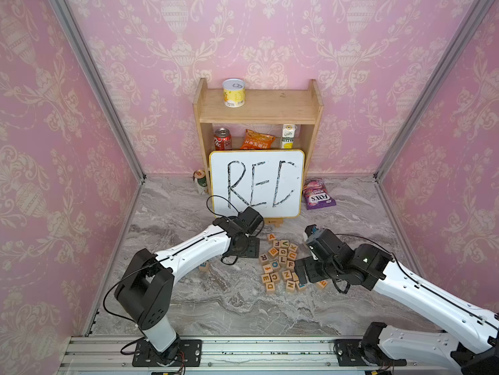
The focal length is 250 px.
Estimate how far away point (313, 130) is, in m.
0.816
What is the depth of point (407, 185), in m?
1.064
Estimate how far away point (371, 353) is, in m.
0.649
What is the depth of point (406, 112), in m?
0.994
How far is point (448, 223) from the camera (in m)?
0.848
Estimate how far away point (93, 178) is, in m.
0.902
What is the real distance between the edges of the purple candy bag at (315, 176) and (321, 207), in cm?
15.2
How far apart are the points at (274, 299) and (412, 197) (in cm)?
71.6
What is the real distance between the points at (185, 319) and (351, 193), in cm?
88.0
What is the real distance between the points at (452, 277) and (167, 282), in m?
0.931
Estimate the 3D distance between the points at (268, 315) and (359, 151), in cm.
82.2
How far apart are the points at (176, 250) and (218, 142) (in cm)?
51.5
